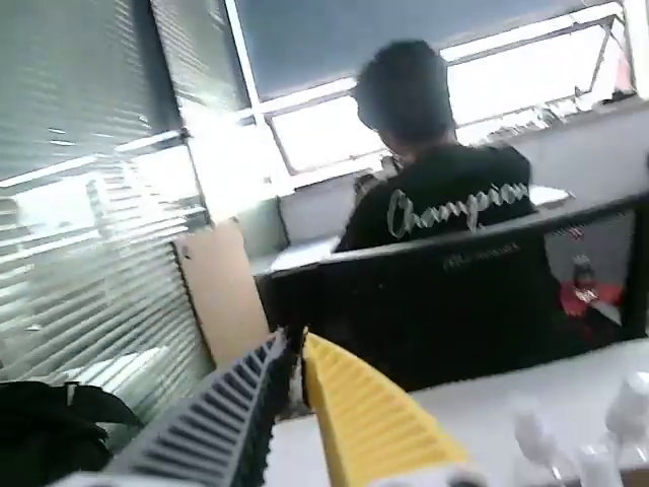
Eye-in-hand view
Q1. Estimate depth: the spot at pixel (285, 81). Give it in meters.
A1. Approximately 2.089 meters

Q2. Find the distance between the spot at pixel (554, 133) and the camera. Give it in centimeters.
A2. Approximately 200.3 centimeters

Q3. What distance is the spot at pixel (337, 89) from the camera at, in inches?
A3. Approximately 81.9 inches

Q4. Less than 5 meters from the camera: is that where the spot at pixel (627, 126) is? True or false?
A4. True

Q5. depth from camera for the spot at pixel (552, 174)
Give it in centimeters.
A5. Approximately 203.4 centimeters

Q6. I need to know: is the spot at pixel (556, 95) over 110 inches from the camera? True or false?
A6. False

